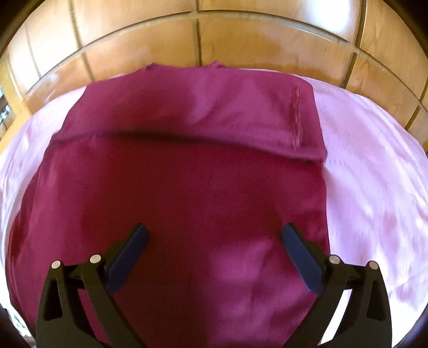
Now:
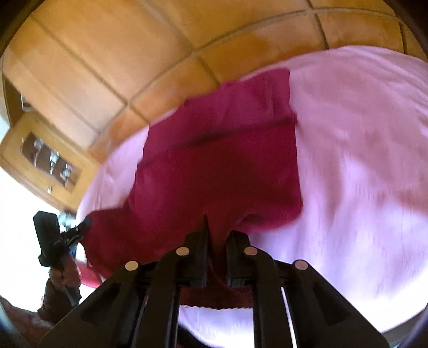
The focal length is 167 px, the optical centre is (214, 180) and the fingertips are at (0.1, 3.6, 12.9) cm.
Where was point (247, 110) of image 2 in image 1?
[253, 114]
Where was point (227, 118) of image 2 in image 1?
[214, 114]
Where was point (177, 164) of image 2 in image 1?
[103, 164]
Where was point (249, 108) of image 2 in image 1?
[256, 113]
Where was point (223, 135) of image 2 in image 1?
[201, 138]
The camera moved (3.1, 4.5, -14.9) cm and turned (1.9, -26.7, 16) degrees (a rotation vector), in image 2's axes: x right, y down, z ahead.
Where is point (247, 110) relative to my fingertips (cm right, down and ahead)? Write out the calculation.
Match in image 1: (253, 114)
Lens distortion: small
Corrected for the turn = (253, 114) rotated by (-1.9, 26.7, -16) degrees = (324, 84)
Parallax in x = 324 - 247 = 77 px
Pixels from centre = 324 - 214 = 110 px
Depth = (focal length · move right - pixels from centre · move ahead) / parallax = (167 · 3.1 - 110 · (-14.9)) / 77 = (517.7 - (-1639)) / 77 = 2156.7 / 77 = 28.0 cm
Right of the camera ≈ 6.2 cm
Down from the camera ≈ -12.8 cm
Offset = (right, down, depth) - fingertips = (6.2, -12.8, 28.0) - (0.1, 3.6, 12.9) = (6.1, -16.4, 15.1) cm
Between the fingers? no
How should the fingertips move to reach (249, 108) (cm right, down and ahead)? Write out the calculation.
Match in image 1: (256, 113)
Lens distortion: small
Corrected for the turn = (256, 113) rotated by (-1.9, 26.7, -16) degrees = (328, 81)
Parallax in x = 328 - 249 = 79 px
Pixels from centre = 328 - 214 = 114 px
Depth = (focal length · move right - pixels from centre · move ahead) / parallax = (167 · 3.1 - 114 · (-14.9)) / 79 = (517.7 - (-1698.6)) / 79 = 2216.3 / 79 = 28.1 cm
Right of the camera ≈ 6.5 cm
Down from the camera ≈ -13.1 cm
Offset = (right, down, depth) - fingertips = (6.5, -13.1, 28.1) - (0.1, 3.6, 12.9) = (6.4, -16.7, 15.2) cm
Between the fingers? no
